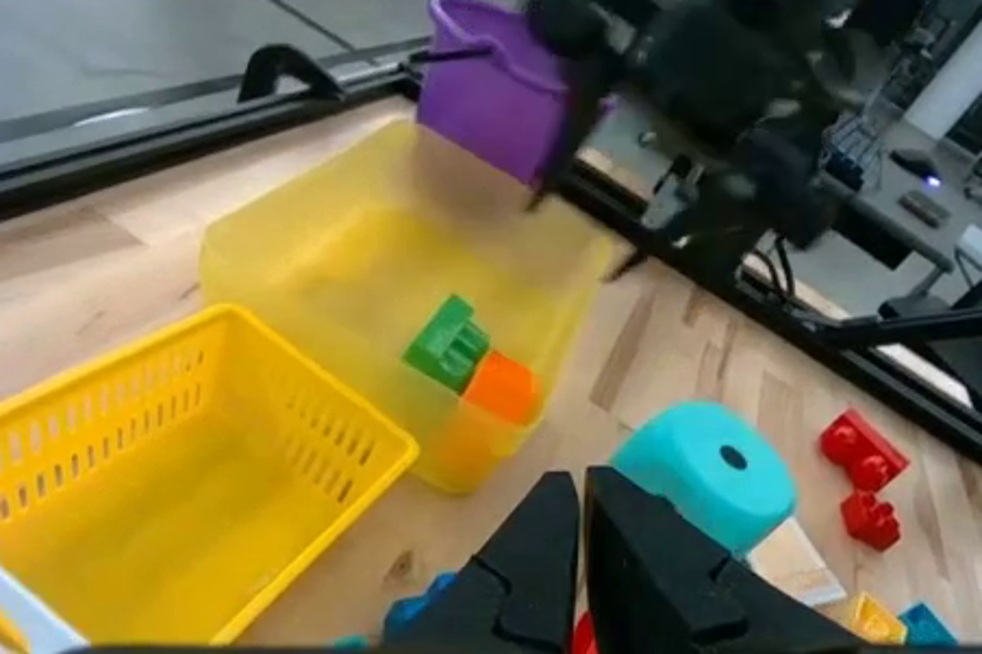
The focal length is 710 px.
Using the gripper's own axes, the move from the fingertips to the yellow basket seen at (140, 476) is 17.3 centimeters to the left, 9.0 centimeters down and 17.3 centimeters forward.
